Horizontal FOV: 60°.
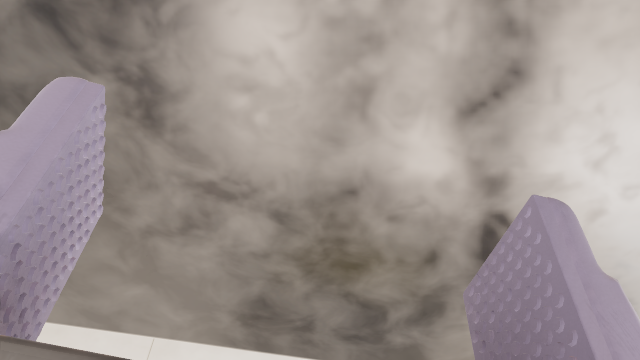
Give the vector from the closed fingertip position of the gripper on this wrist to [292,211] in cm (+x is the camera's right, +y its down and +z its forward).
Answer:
(-1.9, 2.0, 31.4)

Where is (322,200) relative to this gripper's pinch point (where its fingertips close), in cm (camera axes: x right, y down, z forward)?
(0.5, 1.1, 30.5)

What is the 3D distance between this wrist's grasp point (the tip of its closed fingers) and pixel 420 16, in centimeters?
24.0

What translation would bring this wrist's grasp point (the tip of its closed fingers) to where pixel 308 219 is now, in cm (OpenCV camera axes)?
(-0.7, 2.7, 31.9)

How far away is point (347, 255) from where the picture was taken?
47.5 centimetres

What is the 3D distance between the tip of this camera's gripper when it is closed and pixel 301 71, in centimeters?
24.6

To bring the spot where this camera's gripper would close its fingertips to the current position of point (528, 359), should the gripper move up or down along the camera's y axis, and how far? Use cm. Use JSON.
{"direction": "down", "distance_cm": 3.1}

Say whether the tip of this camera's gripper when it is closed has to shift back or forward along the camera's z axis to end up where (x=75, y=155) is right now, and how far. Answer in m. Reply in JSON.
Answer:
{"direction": "back", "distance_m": 0.027}

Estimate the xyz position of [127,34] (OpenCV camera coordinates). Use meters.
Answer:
(-0.123, -0.093, 0.354)

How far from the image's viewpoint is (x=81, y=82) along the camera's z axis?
0.361ft

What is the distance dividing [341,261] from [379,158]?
116 millimetres

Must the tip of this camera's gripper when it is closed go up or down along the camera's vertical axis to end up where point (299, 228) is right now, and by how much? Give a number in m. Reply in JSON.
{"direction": "down", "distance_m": 0.035}

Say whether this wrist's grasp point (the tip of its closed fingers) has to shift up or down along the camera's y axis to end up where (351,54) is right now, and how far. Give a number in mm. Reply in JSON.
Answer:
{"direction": "up", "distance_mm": 86}

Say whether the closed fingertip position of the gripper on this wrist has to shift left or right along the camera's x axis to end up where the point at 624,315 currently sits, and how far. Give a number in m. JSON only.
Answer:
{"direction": "right", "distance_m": 0.058}

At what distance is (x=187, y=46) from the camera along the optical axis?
1.173ft

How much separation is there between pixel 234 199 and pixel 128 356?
1504 millimetres

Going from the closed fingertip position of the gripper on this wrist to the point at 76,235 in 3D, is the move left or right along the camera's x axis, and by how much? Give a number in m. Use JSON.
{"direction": "left", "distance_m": 0.049}

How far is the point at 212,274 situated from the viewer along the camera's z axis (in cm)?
50.0

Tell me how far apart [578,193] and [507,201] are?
0.171ft

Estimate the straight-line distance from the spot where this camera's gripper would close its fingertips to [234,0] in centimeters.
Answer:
24.0
